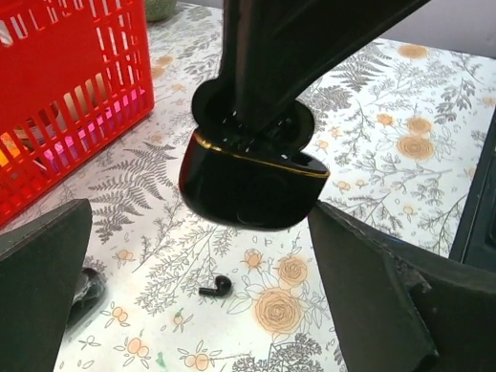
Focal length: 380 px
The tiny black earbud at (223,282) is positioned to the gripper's right.
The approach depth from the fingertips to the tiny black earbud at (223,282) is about 5.3 cm.
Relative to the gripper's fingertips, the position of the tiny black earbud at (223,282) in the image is lower.
